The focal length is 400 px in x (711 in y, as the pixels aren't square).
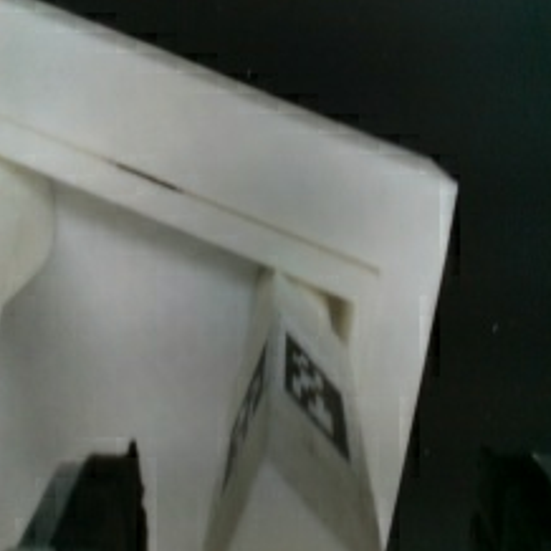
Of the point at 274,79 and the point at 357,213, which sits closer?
the point at 357,213

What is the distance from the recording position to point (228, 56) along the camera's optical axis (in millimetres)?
149

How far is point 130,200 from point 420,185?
95 millimetres

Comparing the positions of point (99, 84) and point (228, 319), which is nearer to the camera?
point (99, 84)

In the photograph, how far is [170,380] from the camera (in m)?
0.17

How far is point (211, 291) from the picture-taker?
16.4 centimetres

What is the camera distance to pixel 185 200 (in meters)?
0.13

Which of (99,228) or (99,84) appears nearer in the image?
(99,84)

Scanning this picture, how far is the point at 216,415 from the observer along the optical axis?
0.17 meters

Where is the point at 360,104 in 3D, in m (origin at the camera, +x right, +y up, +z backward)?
(0.032, 0.037, -0.152)

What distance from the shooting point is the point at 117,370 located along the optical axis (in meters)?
0.17

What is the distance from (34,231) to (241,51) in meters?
0.09

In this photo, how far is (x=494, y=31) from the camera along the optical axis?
0.15 m

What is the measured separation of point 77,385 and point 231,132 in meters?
0.10

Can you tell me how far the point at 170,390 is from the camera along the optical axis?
17.3cm

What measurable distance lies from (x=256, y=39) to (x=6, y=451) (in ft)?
0.49

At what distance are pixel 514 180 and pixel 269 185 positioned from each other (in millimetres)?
99

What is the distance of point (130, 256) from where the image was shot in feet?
0.54

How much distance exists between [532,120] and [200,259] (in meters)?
0.13

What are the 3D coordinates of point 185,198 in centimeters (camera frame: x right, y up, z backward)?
(-3.0, 1.4, -13.2)

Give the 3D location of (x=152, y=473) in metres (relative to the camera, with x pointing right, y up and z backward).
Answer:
(-0.055, -0.050, -0.180)
